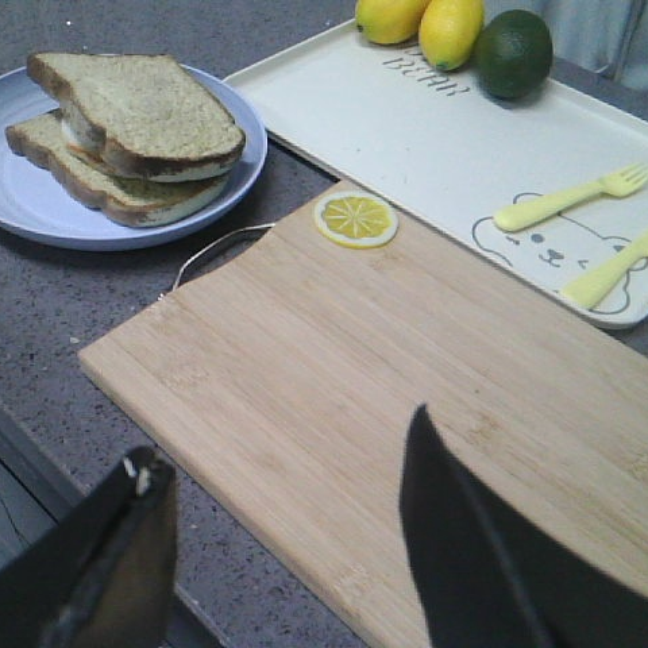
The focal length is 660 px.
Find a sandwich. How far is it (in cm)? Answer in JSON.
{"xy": [138, 141], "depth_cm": 42.3}
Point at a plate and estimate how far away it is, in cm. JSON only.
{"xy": [15, 195], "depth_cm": 46.5}
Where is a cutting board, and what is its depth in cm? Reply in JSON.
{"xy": [280, 374], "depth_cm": 36.5}
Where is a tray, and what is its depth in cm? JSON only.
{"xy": [412, 131], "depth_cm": 56.7}
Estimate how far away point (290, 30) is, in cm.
68.0
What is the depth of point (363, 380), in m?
0.368
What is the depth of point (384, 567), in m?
0.298
